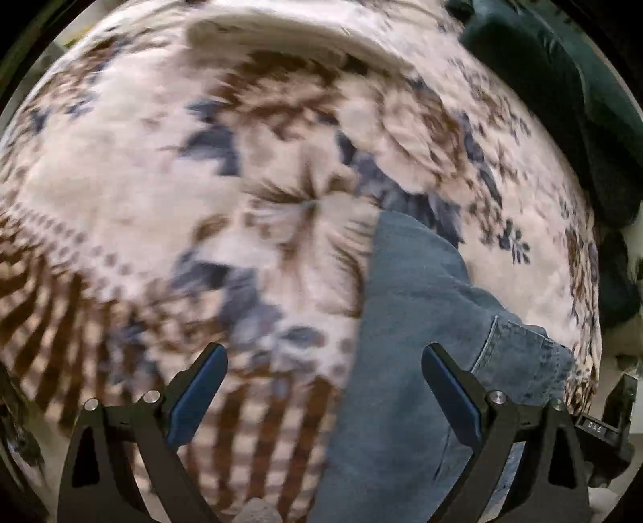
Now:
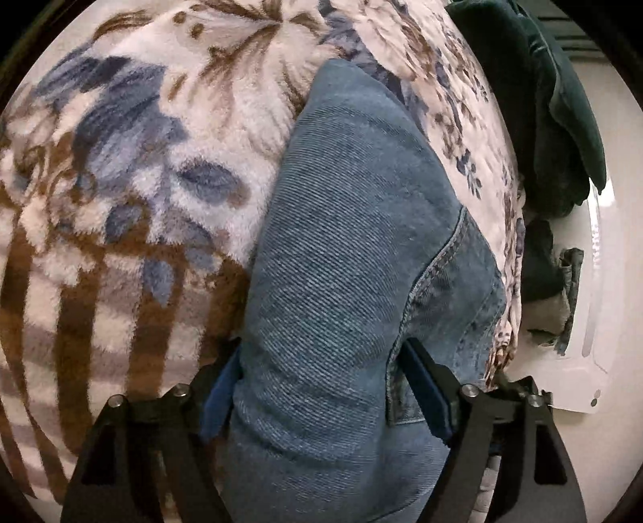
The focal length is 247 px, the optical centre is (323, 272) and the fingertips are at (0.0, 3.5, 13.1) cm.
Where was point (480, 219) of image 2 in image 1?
[530, 284]
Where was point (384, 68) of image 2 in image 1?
[411, 194]
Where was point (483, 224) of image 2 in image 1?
[534, 286]
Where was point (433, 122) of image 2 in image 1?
[467, 216]
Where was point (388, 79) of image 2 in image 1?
[416, 203]
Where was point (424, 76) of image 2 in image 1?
[452, 168]
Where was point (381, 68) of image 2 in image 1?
[409, 196]
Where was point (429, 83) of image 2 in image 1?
[457, 175]
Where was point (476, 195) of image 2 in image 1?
[524, 261]
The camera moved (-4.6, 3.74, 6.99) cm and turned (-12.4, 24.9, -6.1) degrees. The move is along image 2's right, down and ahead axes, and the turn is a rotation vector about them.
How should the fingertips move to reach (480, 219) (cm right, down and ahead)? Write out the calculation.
Same point in image 1: (530, 284)
Lens distortion: too large to triangulate
Estimated depth ≈ 25.6 cm
Right of the camera ≈ 19.6 cm
Down from the camera ≈ -6.5 cm
Offset = (right, down, depth) - fingertips = (19.6, -6.5, 25.6) - (0.0, 3.5, 13.1) = (19.6, -10.0, 12.5) cm
If I closed now, would that point be between the fingertips? no
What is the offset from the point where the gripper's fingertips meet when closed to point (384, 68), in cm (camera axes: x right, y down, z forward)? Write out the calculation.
Same point in image 1: (411, 194)
Lens distortion: too large to triangulate
Estimated depth ≈ 13.3 cm
Right of the camera ≈ 4.6 cm
Down from the camera ≈ -15.2 cm
Offset = (right, down, depth) - fingertips = (4.6, -15.2, 13.3) - (0.0, 3.5, 13.1) = (4.6, -18.7, 0.2) cm
If I closed now, would that point be between the fingertips? no
